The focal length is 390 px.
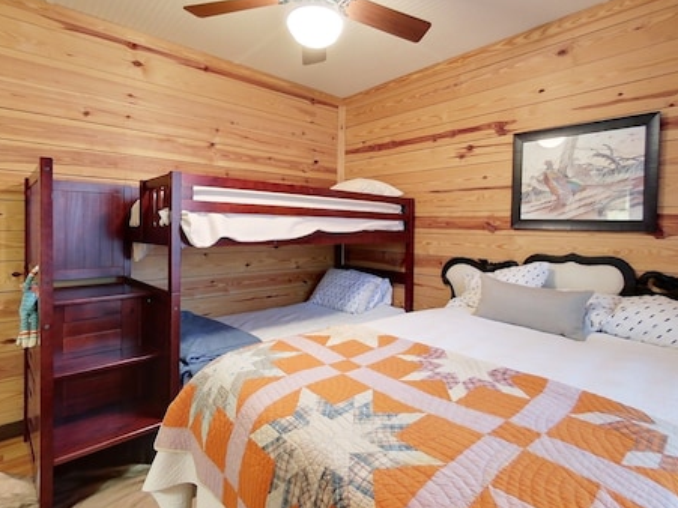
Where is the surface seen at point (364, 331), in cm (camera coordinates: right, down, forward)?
(13, 36, 183)

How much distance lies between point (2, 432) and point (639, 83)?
12.9 feet

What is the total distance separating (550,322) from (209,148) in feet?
8.22

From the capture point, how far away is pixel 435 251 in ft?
9.46

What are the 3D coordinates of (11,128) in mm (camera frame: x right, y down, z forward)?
(-1779, -699, 2277)

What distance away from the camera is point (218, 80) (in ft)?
9.51

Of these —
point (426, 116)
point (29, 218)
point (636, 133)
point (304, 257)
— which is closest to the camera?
point (636, 133)

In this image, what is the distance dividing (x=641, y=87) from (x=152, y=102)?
291cm

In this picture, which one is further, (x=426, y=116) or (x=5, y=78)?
(x=426, y=116)

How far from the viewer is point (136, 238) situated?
2.40 meters

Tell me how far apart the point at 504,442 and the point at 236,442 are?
74 centimetres

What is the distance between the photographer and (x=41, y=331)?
163 cm

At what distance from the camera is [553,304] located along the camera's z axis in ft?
5.74

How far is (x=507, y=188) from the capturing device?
7.92ft

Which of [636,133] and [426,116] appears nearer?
[636,133]

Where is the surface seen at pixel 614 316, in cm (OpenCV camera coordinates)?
(127, 28, 169)

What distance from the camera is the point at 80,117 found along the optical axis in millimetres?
2440

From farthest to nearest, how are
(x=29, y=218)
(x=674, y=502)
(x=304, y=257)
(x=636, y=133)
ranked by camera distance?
(x=304, y=257), (x=29, y=218), (x=636, y=133), (x=674, y=502)

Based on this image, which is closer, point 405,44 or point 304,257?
point 405,44

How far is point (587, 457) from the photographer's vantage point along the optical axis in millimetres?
819

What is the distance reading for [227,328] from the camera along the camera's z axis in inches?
95.8

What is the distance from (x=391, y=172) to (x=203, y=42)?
1.64 meters

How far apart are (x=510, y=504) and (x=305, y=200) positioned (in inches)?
70.7
